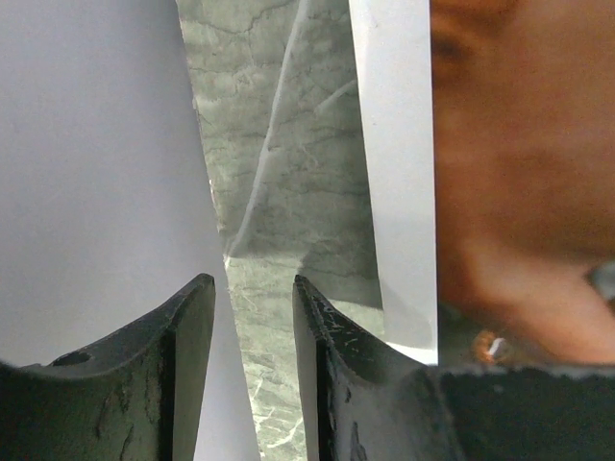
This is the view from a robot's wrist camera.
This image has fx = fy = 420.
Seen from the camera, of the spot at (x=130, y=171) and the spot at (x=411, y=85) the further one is the spot at (x=130, y=171).
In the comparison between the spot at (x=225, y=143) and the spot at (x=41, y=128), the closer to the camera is the spot at (x=41, y=128).
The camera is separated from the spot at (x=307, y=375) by 10.3 cm.
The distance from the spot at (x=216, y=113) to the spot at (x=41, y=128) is 4.9 cm.
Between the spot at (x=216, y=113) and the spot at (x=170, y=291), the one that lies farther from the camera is the spot at (x=170, y=291).
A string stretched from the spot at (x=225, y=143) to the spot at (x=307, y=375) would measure 7.5 cm.
